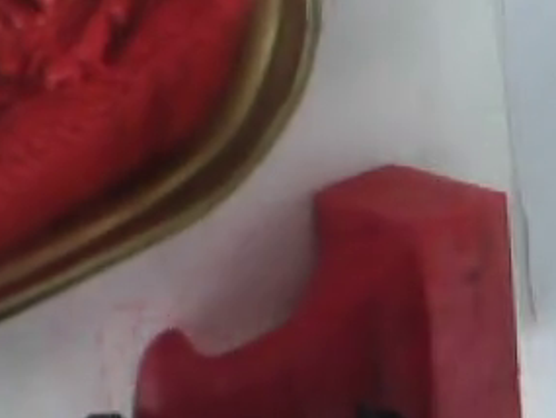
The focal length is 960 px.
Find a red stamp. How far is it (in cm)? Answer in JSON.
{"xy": [408, 309], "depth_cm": 12.1}
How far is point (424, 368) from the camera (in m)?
0.123
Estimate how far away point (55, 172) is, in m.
0.104
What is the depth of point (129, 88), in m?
0.106
